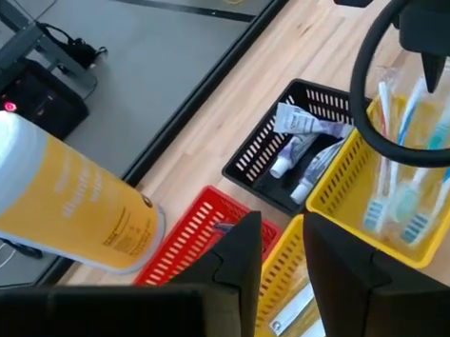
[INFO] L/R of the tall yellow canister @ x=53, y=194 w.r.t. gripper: left
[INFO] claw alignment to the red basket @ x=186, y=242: 9.1 centimetres to the left / 14.1 centimetres down
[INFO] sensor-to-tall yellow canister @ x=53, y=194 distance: 28.2 centimetres
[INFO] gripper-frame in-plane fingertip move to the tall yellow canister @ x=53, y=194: 19.7 centimetres to the left / 5.8 centimetres down
